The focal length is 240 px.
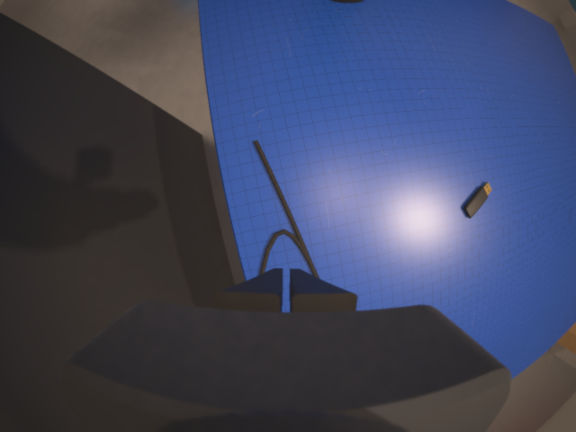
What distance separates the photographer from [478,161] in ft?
0.720

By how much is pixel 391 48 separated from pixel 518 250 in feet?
1.035

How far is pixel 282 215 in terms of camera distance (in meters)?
0.227

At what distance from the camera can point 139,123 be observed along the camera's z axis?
0.447m

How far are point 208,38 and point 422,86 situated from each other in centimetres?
24.3

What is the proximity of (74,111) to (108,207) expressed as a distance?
6.73 inches

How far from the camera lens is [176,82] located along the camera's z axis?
2.902 ft

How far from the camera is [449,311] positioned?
0.237m

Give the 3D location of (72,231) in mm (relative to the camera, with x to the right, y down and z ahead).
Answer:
(-292, 21, 238)

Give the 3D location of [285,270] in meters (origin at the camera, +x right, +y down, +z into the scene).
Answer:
(-0.002, 0.053, 0.232)

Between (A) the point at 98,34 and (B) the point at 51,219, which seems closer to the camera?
(B) the point at 51,219

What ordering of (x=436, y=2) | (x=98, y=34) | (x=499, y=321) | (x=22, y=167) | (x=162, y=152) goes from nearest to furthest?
(x=22, y=167)
(x=436, y=2)
(x=499, y=321)
(x=162, y=152)
(x=98, y=34)

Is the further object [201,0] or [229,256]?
[229,256]

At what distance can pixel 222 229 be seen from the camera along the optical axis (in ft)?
3.094

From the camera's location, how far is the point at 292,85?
0.706 ft

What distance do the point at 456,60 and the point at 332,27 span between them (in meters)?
0.162

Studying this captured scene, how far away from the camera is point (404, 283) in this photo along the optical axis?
233 mm
